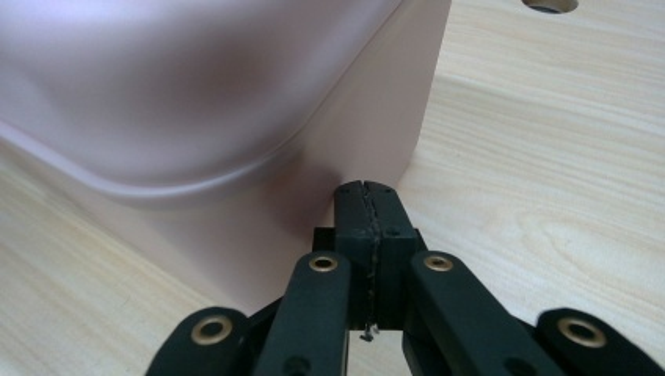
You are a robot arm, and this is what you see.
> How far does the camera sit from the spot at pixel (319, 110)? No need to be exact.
7 cm
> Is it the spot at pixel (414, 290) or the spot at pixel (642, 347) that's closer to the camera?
the spot at pixel (414, 290)
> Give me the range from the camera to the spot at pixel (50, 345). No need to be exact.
16 cm
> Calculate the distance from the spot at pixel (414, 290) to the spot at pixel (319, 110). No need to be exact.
4 cm
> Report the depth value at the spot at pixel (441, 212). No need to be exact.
19 cm
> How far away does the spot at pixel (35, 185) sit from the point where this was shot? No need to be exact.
22 cm
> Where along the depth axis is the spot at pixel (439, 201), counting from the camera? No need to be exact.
20 cm
